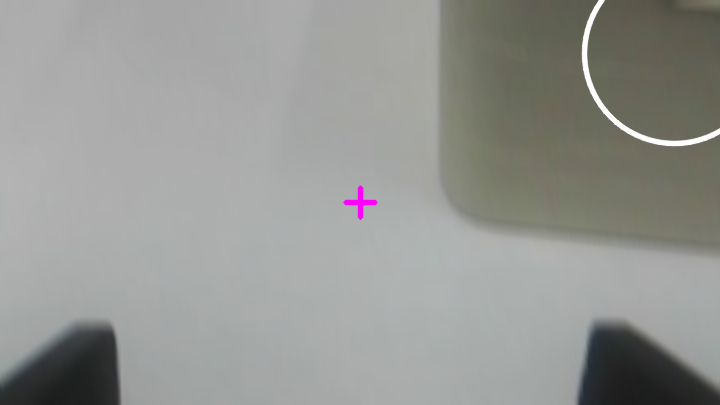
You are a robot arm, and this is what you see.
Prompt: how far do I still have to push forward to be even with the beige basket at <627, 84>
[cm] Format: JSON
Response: {"answer_cm": 21.1}

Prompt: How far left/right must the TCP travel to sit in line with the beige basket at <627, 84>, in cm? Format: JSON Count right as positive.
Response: {"right_cm": 11.4}

